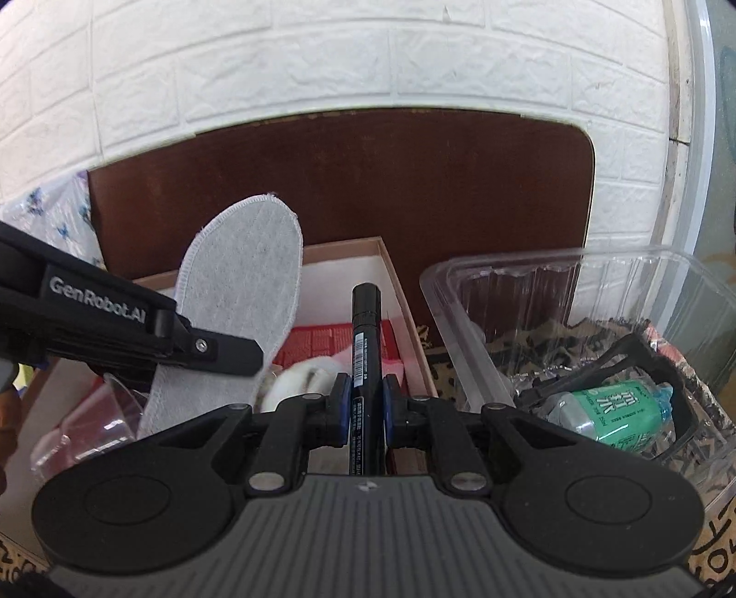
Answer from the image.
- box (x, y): column 396, row 285
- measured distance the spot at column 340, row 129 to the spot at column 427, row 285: 5 inches.
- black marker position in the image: column 365, row 331
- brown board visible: True.
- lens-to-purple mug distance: Can't see any purple mug.
